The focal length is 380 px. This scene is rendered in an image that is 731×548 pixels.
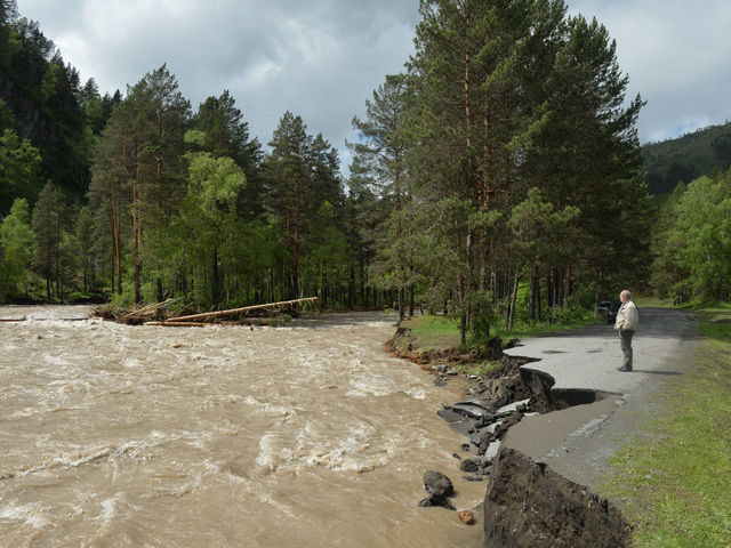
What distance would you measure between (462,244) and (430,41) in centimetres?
867

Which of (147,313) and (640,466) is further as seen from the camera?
(147,313)

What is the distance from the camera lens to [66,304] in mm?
50375

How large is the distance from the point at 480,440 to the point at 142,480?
6.09 metres

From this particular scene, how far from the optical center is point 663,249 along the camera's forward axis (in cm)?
5712

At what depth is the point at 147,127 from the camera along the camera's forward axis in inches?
1138

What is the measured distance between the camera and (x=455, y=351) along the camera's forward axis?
15.9 metres

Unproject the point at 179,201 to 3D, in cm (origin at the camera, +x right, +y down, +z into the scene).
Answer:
(-1492, -583, 3086)

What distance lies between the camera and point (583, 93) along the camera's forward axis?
2222cm

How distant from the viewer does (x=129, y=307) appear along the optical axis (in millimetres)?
28969

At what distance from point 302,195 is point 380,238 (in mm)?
9405

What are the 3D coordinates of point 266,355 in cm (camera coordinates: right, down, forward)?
(-430, 356, 1672)

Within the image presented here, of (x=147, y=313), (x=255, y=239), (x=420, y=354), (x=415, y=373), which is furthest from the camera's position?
(x=255, y=239)

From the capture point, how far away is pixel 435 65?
14.8m

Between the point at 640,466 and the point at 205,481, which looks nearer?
the point at 640,466

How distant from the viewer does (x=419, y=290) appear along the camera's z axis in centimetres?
3900

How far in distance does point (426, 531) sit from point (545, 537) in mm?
1639

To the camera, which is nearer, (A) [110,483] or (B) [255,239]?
(A) [110,483]

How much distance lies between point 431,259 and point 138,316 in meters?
21.0

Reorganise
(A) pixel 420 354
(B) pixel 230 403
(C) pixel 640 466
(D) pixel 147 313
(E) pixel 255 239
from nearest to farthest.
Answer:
(C) pixel 640 466
(B) pixel 230 403
(A) pixel 420 354
(D) pixel 147 313
(E) pixel 255 239

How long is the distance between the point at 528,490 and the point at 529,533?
455 mm

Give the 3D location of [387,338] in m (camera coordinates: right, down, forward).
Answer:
(1.35, 3.91, 23.25)

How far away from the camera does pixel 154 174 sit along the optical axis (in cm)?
3103
